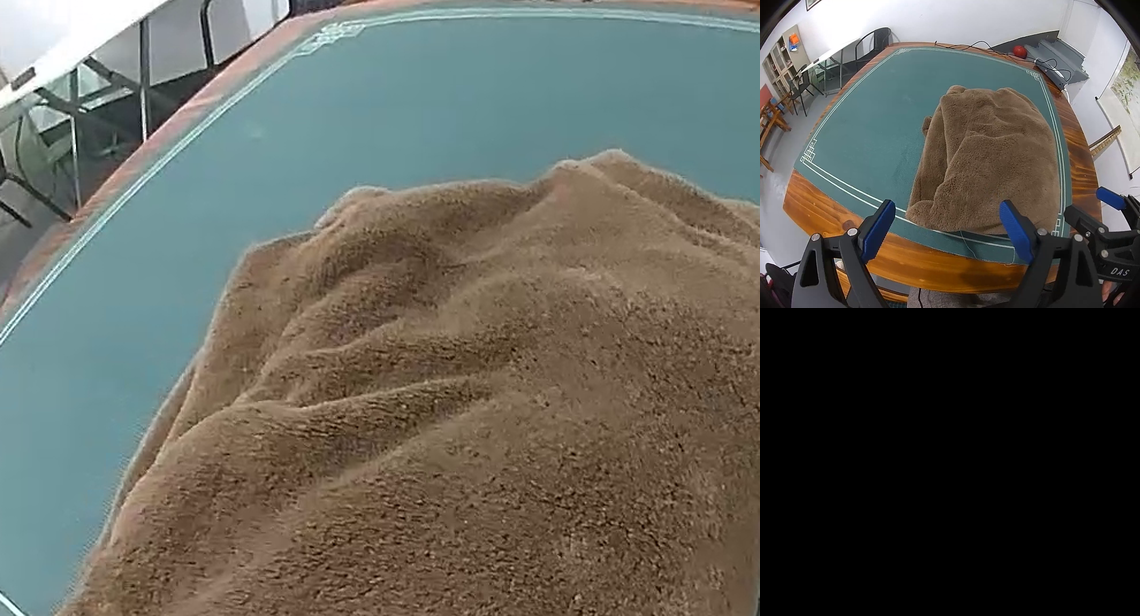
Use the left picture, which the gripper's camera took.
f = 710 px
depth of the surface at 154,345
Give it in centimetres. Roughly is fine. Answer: Maybe 46 centimetres.
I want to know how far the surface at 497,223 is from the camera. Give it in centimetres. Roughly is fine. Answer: Its depth is about 28 centimetres.
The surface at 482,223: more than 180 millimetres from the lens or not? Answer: Yep
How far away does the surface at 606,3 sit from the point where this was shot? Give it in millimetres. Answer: Its depth is about 664 millimetres.
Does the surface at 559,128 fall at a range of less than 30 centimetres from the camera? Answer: Nope
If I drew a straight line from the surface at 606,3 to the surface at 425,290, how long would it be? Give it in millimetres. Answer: Roughly 554 millimetres in a straight line.
